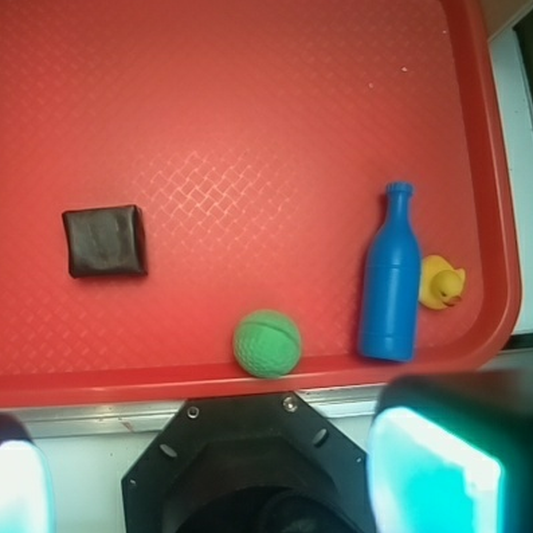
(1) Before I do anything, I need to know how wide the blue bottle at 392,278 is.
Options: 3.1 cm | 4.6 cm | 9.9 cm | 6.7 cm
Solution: 3.1 cm
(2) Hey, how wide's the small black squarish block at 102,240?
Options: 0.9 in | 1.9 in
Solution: 1.9 in
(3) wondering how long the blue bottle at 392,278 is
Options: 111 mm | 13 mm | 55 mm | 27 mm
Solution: 111 mm
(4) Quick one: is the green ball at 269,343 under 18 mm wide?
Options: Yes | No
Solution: No
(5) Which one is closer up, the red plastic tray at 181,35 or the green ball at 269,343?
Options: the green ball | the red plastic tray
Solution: the green ball
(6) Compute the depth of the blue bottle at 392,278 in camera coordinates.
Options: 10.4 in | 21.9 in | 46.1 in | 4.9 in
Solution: 10.4 in
